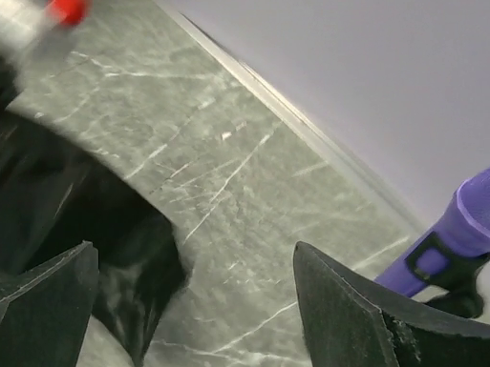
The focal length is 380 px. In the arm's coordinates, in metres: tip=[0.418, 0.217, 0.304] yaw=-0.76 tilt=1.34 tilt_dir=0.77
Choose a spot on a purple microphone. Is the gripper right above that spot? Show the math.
Purple microphone: at (450, 254)
Going straight down, the gripper lands at: (163, 339)
Error right in the image ≈ 0.194 m
Error up in the image ≈ 0.037 m
Image right, in the arm's axes = (cos(yaw), sin(yaw)) = (cos(-0.76), sin(-0.76)) = (0.725, -0.689)
Image up, in the arm's axes = (-sin(yaw), cos(yaw)) = (0.689, 0.725)
Move = error right * image right + error up * image up = 0.194 * (0.725, -0.689) + 0.037 * (0.689, 0.725) = (0.166, -0.107) m
New position = tip + move = (0.418, 0.217) + (0.166, -0.107) = (0.584, 0.110) m
Length of the move = sqrt(0.166^2 + (-0.107)^2) = 0.197 m
Lined up (within 0.02 m)? 0.197 >= 0.02, so no
